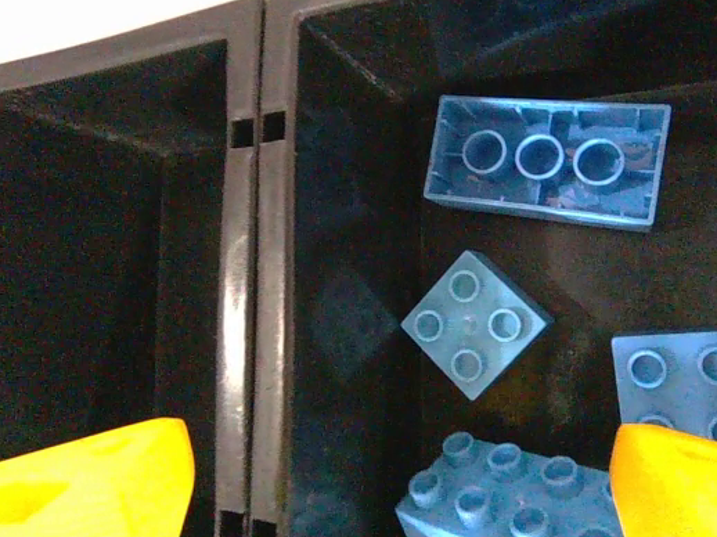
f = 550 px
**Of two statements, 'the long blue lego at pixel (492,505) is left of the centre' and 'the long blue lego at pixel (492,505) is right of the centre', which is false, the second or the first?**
The first.

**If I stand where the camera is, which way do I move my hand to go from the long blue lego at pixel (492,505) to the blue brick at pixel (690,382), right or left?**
Right.

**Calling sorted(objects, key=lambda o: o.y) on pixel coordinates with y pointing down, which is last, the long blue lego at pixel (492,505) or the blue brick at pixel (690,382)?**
The long blue lego.

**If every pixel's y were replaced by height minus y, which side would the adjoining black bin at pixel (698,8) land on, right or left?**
Right.

